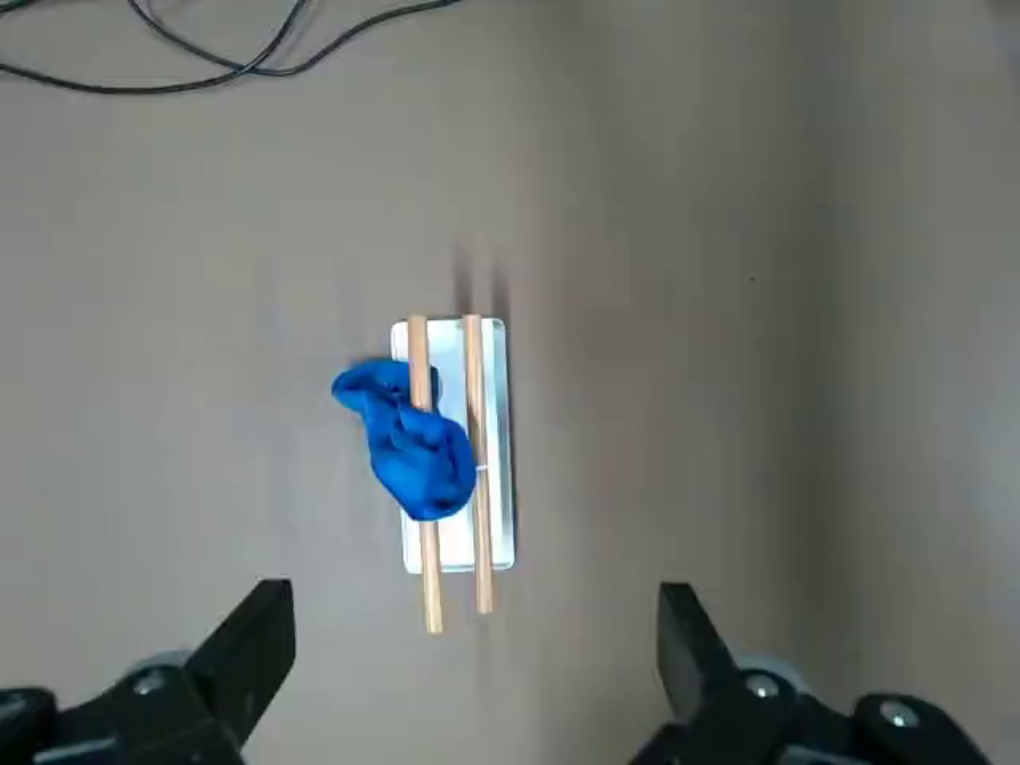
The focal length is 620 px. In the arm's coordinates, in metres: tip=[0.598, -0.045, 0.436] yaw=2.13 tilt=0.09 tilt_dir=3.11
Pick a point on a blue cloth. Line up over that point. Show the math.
Blue cloth: pixel (423, 458)
Going straight down, the gripper lands at: (488, 433)
Error right in the image ~ -0.045 m
Error up in the image ~ -0.011 m
Image right, in the arm's axes = (cos(yaw), sin(yaw)) = (cos(2.13), sin(2.13)) = (-0.531, 0.848)
Image up, in the arm's axes = (-sin(yaw), cos(yaw)) = (-0.848, -0.531)
Move = error right * image right + error up * image up = -0.045 * (-0.531, 0.848) + (-0.011) * (-0.848, -0.531) = (0.033, -0.032) m
New position = tip + move = (0.598, -0.045) + (0.033, -0.032) = (0.631, -0.077) m
Length of the move = sqrt(0.033**2 + (-0.032)**2) = 0.046 m
Already lined up (within 0.02 m)? 0.046 >= 0.02, so no
